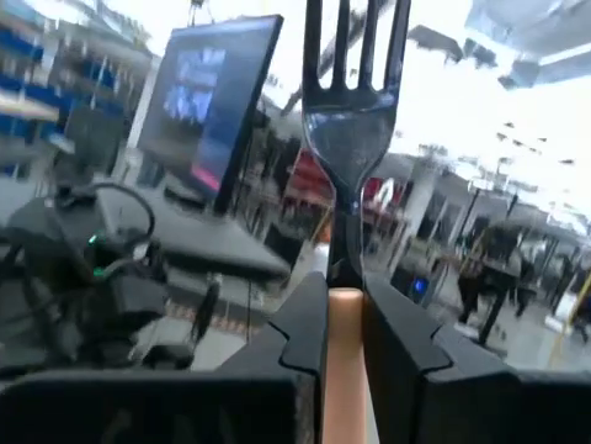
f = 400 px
**How far is pixel (539,318) from where the picture was taken?**
~13.3 ft

**How far from the camera would you say the orange-handled fork seen at (347,148) is?**
~0.3 ft

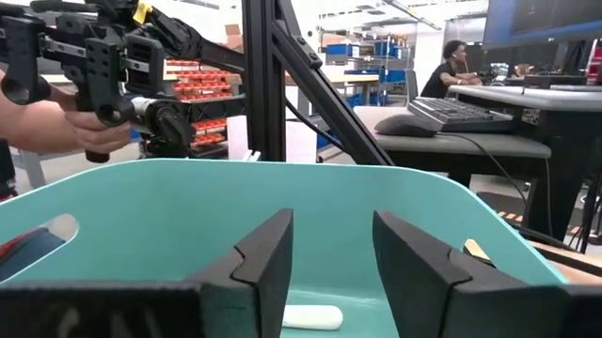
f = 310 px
**How far is the smooth white handle seen at (312,318) from where the picture was taken?**
~0.7 ft

**How far from the camera would you say pixel (166,255) is?**
~0.9 ft

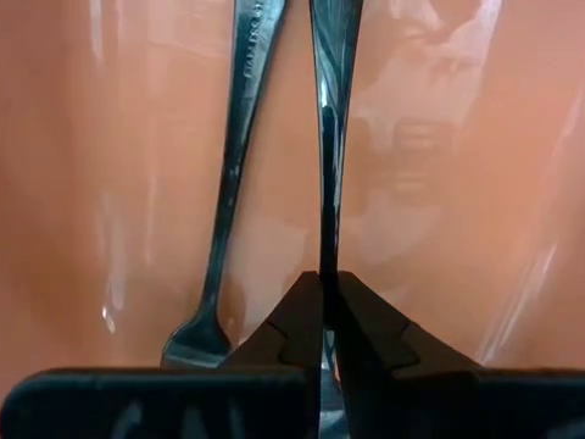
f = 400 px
**How far is pixel (379,221) from where the picture was taken?**
~0.4 ft

**How far from the camera would you say pixel (472,242) is?**
~0.4 ft

